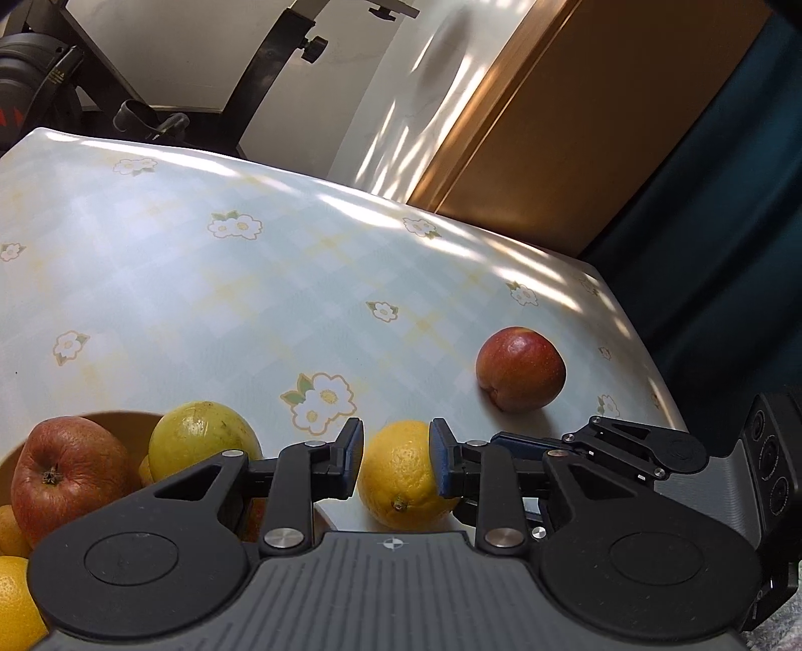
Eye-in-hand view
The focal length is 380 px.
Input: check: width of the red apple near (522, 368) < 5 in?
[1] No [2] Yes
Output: 2
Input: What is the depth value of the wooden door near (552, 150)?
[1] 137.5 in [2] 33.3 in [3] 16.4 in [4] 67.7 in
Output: 3
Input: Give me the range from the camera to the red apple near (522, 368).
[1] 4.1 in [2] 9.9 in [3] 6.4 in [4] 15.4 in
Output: 2
